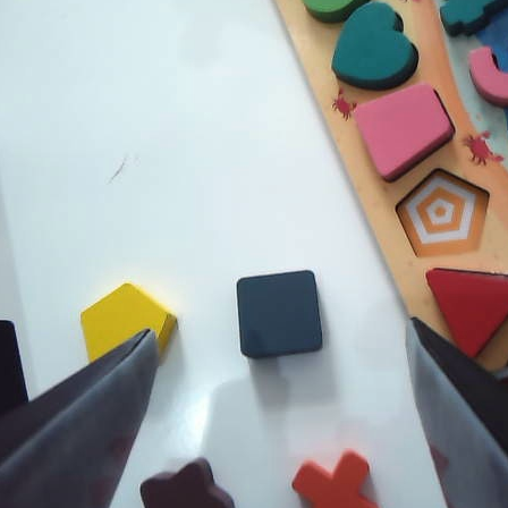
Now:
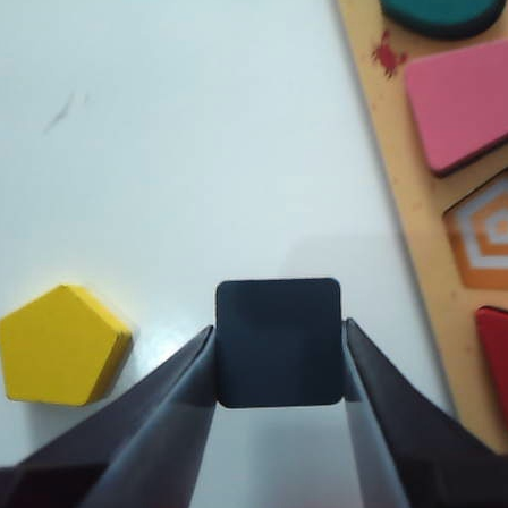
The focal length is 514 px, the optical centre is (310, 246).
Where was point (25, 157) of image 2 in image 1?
[94, 202]
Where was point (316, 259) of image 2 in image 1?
[308, 251]
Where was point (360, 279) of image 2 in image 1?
[341, 261]
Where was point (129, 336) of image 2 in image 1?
[175, 317]
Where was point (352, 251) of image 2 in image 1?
[334, 243]
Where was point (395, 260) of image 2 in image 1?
[366, 246]
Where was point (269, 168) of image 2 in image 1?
[268, 191]
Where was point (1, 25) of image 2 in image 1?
[73, 115]
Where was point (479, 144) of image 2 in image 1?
[411, 153]
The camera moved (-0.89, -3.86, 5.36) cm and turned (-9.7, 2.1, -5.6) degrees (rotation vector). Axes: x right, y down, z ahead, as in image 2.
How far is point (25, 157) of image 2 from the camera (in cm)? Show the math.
In image 1: (94, 202)
Lens distortion: small
Without the rotation = (94, 202) rotated by (9.7, -2.1, 5.6) degrees = (74, 88)
Shift in y = 88 - 157 = -69 px
Pixels from centre = 88 - 246 = -158 px
Depth = (focal length * move down - pixels from centre * move ahead) / shift = (514 * (-3.86) - (-158) * 5.36) / (-69) = (-1984.04 - (-846.88)) / (-69) = -1137.16 / (-69) = 16.5 cm
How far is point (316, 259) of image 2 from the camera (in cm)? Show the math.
In image 1: (308, 251)
Lens distortion: small
Without the rotation = (308, 251) rotated by (9.7, -2.1, 5.6) degrees = (293, 162)
Shift in y = 162 - 259 = -97 px
Pixels from centre = 162 - 246 = -84 px
Depth = (focal length * move down - pixels from centre * move ahead) / shift = (514 * (-3.86) - (-84) * 5.36) / (-97) = (-1984.04 - (-450.24)) / (-97) = -1533.8 / (-97) = 15.8 cm
